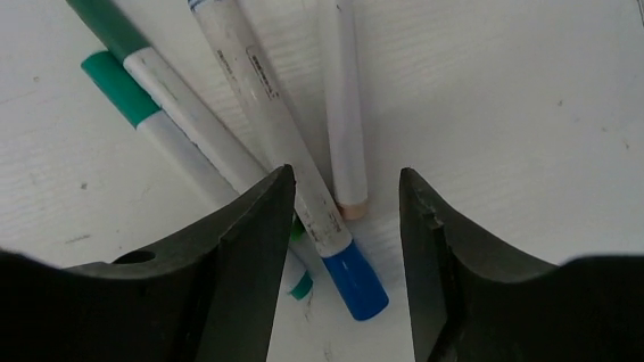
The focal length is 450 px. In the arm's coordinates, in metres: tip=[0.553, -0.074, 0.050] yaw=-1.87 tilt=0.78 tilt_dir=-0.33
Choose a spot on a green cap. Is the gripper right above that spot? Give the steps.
Green cap: pixel (105, 71)
Where the gripper would land: (346, 164)
Gap right in the image ≈ -0.090 m
Gap up in the image ≈ 0.036 m
Image right, in the arm's axes = (cos(yaw), sin(yaw)) = (cos(-1.87), sin(-1.87)) = (-0.295, -0.956)
Image up, in the arm's axes = (-sin(yaw), cos(yaw)) = (0.956, -0.295)
Move = gap right * image right + gap up * image up = -0.090 * (-0.295, -0.956) + 0.036 * (0.956, -0.295) = (0.061, 0.075) m
Goal = tip + move = (0.553, -0.074) + (0.061, 0.075) = (0.614, 0.001) m
Length of the move = sqrt(0.061^2 + 0.075^2) = 0.097 m
Lined up (within 0.02 m)? 0.097 >= 0.02, so no
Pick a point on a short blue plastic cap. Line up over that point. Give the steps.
Short blue plastic cap: pixel (357, 282)
Where the gripper would land: (346, 164)
Gap right in the image ≈ 0.004 m
Gap up in the image ≈ -0.047 m
Image right, in the arm's axes = (cos(yaw), sin(yaw)) = (cos(-1.87), sin(-1.87)) = (-0.295, -0.956)
Image up, in the arm's axes = (-sin(yaw), cos(yaw)) = (0.956, -0.295)
Move = gap right * image right + gap up * image up = 0.004 * (-0.295, -0.956) + (-0.047) * (0.956, -0.295) = (-0.046, 0.010) m
Goal = tip + move = (0.553, -0.074) + (-0.046, 0.010) = (0.507, -0.064) m
Length of the move = sqrt((-0.046)^2 + 0.010^2) = 0.047 m
Lined up before the move (within 0.02 m)? 0.047 >= 0.02, so no
